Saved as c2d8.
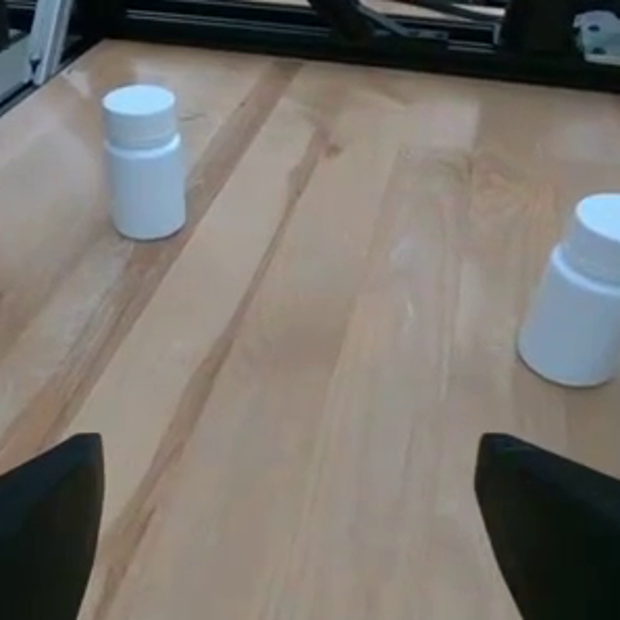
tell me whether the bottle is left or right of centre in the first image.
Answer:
Right.
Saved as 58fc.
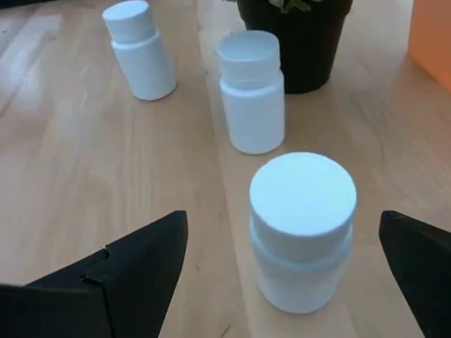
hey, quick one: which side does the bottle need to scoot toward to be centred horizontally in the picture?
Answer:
Right.
